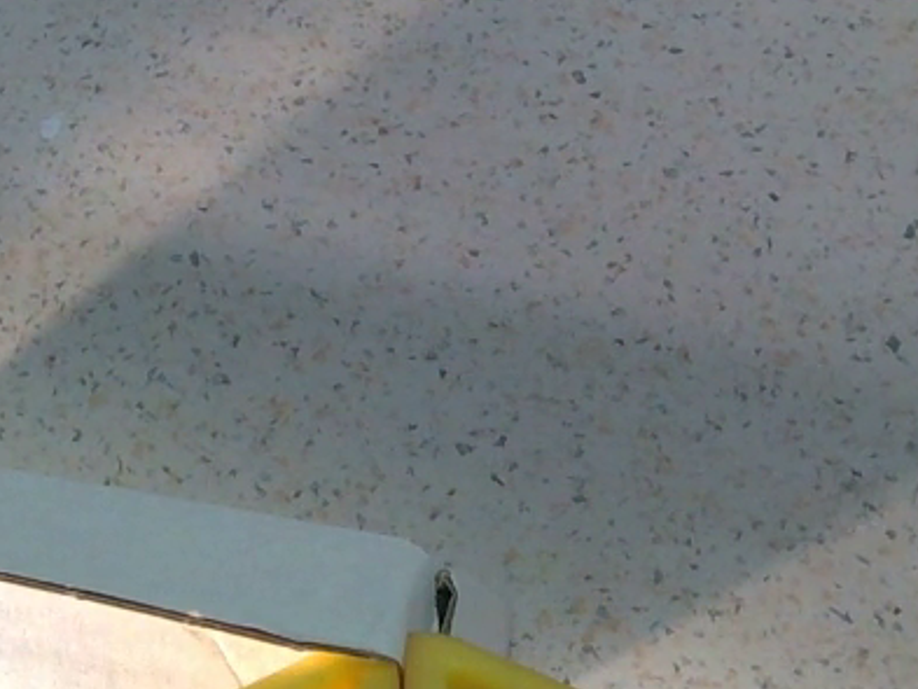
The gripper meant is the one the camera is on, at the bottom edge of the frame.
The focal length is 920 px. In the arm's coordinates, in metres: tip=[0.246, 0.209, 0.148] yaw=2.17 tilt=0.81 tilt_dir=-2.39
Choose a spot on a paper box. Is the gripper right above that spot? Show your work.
Paper box: pixel (17, 620)
Where the gripper would land: (499, 678)
Offset right in the picture ≈ -0.040 m
Offset up in the picture ≈ 0.007 m
Picture right, in the arm's axes = (cos(yaw), sin(yaw)) = (cos(2.17), sin(2.17)) = (-0.564, 0.826)
Picture up, in the arm's axes = (-sin(yaw), cos(yaw)) = (-0.826, -0.564)
Move = offset right * picture right + offset up * picture up = -0.040 * (-0.564, 0.826) + 0.007 * (-0.826, -0.564) = (0.017, -0.037) m
New position = tip + move = (0.246, 0.209) + (0.017, -0.037) = (0.263, 0.172) m
Distance to move = sqrt(0.017^2 + (-0.037)^2) = 0.041 m
Lined up (within 0.02 m)? 0.041 >= 0.02, so no
